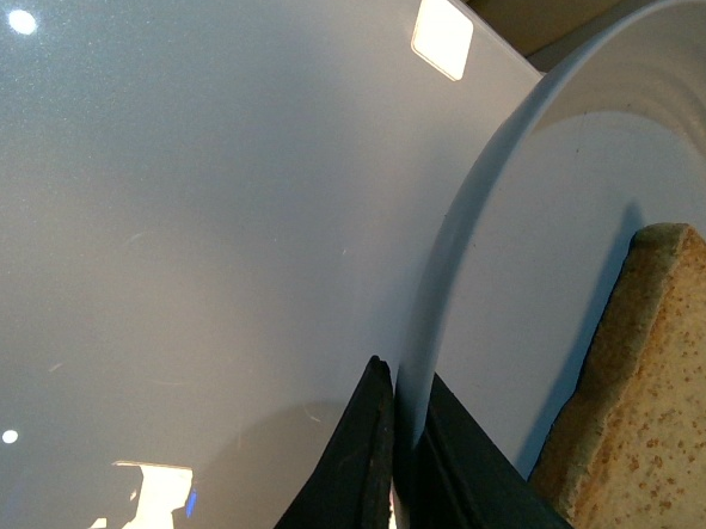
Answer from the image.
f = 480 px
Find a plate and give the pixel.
(473, 217)
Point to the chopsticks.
chopsticks not found
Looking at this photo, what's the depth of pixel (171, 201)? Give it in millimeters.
333mm
